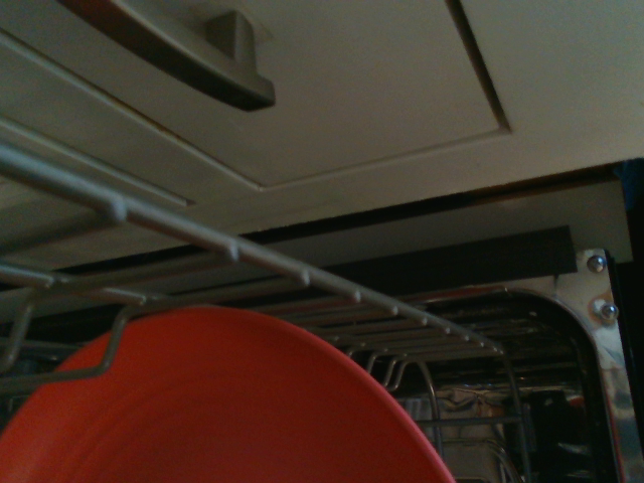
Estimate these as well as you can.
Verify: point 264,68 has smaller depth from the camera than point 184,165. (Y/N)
Y

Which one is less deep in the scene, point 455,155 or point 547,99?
point 547,99

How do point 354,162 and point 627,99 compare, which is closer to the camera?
point 627,99

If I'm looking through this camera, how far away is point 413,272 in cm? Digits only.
37.4

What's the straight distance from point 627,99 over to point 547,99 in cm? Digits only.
3.3

